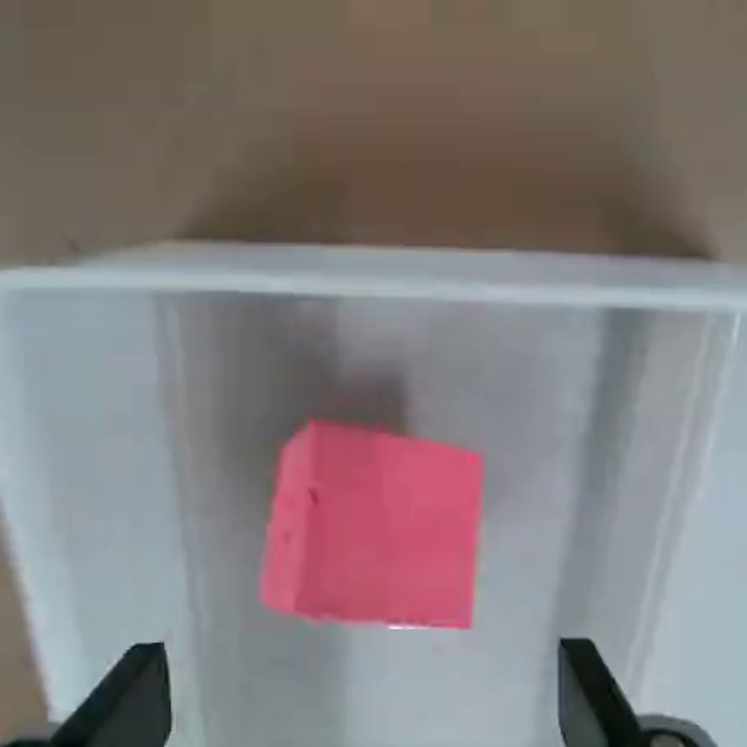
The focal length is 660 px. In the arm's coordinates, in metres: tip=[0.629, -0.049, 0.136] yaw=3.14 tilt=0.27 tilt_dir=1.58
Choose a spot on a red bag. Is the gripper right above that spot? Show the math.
Red bag: pixel (371, 529)
Where the gripper would land: (379, 488)
Gap right in the image ≈ -0.002 m
Gap up in the image ≈ -0.011 m
Image right, in the arm's axes = (cos(yaw), sin(yaw)) = (cos(3.14), sin(3.14)) = (-1.000, 0.002)
Image up, in the arm's axes = (-sin(yaw), cos(yaw)) = (-0.002, -1.000)
Move = gap right * image right + gap up * image up = -0.002 * (-1.000, 0.002) + (-0.011) * (-0.002, -1.000) = (0.002, 0.011) m
New position = tip + move = (0.629, -0.049) + (0.002, 0.011) = (0.631, -0.038) m
Distance to move = sqrt(0.002^2 + 0.011^2) = 0.011 m
Lined up (within 0.02 m)? 0.011 < 0.02, so yes
